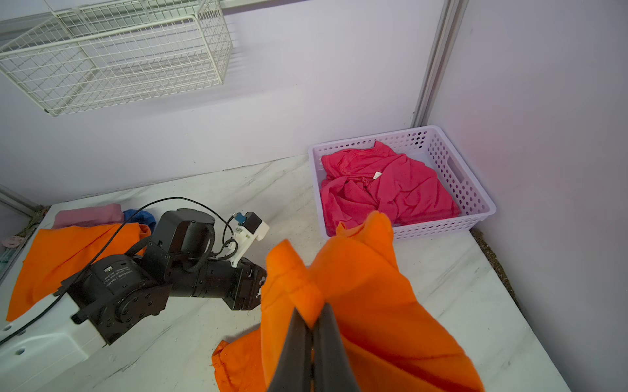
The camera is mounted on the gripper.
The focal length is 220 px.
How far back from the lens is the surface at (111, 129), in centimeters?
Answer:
Relative to the camera, the surface at (111, 129) sits at a depth of 53.0cm.
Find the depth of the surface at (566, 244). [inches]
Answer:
From the lens, the surface at (566, 244) is about 12.6in away.
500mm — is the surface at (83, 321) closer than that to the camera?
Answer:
yes
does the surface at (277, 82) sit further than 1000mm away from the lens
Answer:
no
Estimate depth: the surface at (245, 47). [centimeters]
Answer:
The camera sees the surface at (245, 47) at a depth of 44.7cm.
